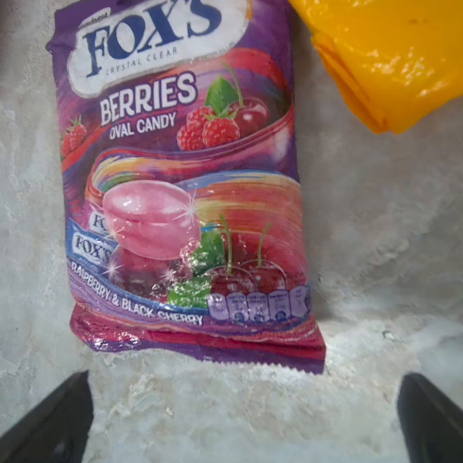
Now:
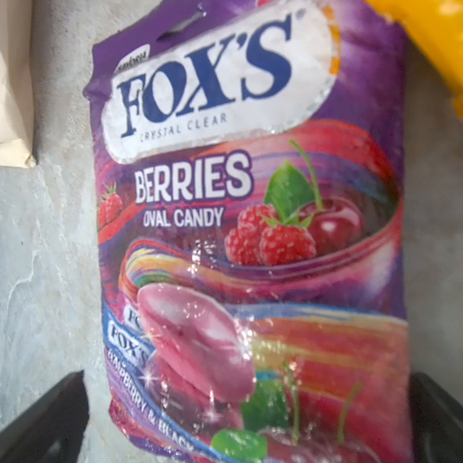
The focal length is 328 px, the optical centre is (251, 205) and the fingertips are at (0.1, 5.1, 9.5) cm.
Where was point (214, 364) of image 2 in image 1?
[169, 233]
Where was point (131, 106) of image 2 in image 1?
[96, 50]
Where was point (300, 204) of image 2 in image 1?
[229, 103]
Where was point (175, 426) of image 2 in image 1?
[137, 298]
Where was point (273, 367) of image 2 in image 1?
[213, 220]
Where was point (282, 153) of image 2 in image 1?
[217, 71]
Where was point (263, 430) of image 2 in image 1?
[206, 272]
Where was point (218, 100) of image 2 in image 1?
[170, 38]
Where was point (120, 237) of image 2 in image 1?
[86, 157]
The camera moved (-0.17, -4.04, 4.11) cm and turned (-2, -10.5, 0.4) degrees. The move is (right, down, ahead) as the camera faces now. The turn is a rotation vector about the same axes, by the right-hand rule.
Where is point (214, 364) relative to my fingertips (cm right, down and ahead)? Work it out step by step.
In image 1: (169, 233)
Lens distortion: small
Corrected for the turn = (169, 233) rotated by (2, 10.5, -0.4) degrees = (231, 221)
Disparity in y = 221 - 364 = -143 px
Pixels from centre = 221 - 205 = 16 px
Depth = (focal length × move down - pixels from centre × move ahead) / disparity = (328 × (-4.04) - 16 × 4.11) / (-143) = (-1325.12 - 65.76) / (-143) = -1390.88 / (-143) = 9.7 cm
Right of the camera ≈ -1.1 cm
Down from the camera ≈ 4.4 cm
Offset = (right, down, depth) - fingertips = (-1.1, 4.4, 9.7) - (0.1, 5.1, 9.5) = (-1.2, -0.7, 0.2) cm
Would closing now pinch that exact spot? maybe
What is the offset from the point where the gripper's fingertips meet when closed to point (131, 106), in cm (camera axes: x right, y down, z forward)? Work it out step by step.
In image 1: (96, 50)
Lens distortion: small, but non-square pixels can throw off triangulation
Depth ≈ 11.6 cm
Right of the camera ≈ -4.2 cm
Down from the camera ≈ -3.3 cm
Offset = (right, down, depth) - fingertips = (-4.2, -3.3, 11.6) - (0.1, 5.1, 9.5) = (-4.3, -8.4, 2.1) cm
Would closing now pinch that exact spot? no
